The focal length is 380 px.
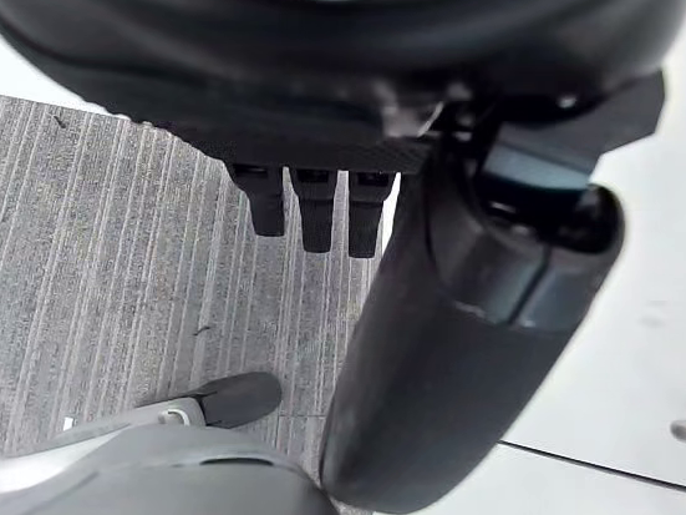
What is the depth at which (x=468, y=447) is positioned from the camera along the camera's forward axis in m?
0.07

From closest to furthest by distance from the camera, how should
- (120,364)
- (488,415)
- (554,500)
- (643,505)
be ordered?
(488,415) → (643,505) → (554,500) → (120,364)

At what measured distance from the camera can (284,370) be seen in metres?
0.60

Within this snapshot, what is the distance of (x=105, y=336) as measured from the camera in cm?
57.0

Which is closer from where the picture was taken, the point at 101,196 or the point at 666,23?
the point at 666,23

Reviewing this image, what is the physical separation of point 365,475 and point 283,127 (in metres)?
0.07

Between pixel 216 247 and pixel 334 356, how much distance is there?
0.26 m

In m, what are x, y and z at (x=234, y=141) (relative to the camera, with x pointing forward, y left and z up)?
(0.077, 0.022, 0.023)

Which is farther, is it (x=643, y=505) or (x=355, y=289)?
(x=355, y=289)

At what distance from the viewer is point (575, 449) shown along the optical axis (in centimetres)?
21.2

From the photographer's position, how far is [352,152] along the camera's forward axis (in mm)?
78

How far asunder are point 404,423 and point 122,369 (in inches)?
24.08

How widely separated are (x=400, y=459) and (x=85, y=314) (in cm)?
62.8

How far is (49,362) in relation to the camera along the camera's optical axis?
556mm

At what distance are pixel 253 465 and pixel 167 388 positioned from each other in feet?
1.54

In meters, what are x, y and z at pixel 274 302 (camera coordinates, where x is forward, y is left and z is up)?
(0.617, 0.109, -0.071)

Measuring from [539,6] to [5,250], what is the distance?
0.72 meters

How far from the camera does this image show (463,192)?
48 millimetres

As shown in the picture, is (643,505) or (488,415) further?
(643,505)

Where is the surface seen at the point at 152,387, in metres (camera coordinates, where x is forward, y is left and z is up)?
(0.570, 0.273, -0.186)

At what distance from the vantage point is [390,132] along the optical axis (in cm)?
6.0

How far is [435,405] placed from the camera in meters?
0.06

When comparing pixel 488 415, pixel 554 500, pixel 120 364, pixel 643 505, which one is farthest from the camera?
pixel 120 364
